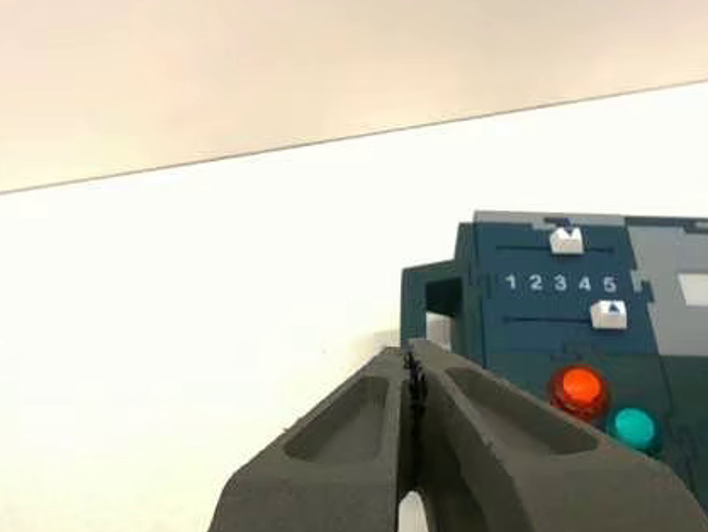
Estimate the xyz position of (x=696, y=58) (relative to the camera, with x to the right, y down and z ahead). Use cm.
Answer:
(33.2, -20.1, 70.2)

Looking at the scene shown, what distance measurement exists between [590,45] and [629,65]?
0.181 feet

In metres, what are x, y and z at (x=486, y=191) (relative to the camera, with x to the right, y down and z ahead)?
(0.114, -0.064, 0.629)

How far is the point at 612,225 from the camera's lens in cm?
48.0

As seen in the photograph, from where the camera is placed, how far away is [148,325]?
0.540 m

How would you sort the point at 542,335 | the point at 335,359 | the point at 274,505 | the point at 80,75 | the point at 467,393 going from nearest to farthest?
the point at 274,505 < the point at 467,393 < the point at 542,335 < the point at 335,359 < the point at 80,75

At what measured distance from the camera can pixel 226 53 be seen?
58.3 cm

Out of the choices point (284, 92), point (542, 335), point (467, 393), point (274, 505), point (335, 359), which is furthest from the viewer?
point (284, 92)

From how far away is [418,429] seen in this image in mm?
124

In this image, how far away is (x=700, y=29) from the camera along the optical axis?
67.7 cm

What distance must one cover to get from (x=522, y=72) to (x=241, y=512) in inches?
25.31

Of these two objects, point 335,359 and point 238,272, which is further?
point 238,272

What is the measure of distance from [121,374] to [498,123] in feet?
1.323

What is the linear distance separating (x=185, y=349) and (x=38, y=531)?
0.484 ft

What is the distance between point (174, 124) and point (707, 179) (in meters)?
0.462

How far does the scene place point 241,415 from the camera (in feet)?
1.612

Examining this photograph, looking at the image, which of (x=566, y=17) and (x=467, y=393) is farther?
(x=566, y=17)

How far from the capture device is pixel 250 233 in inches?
23.53

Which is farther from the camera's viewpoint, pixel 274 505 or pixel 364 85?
pixel 364 85

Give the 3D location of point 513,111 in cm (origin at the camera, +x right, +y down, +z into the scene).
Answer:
(15.2, -14.8, 69.7)

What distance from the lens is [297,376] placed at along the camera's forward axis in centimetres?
51.1

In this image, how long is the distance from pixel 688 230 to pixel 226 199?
358mm

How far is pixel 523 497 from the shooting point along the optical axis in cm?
7.8
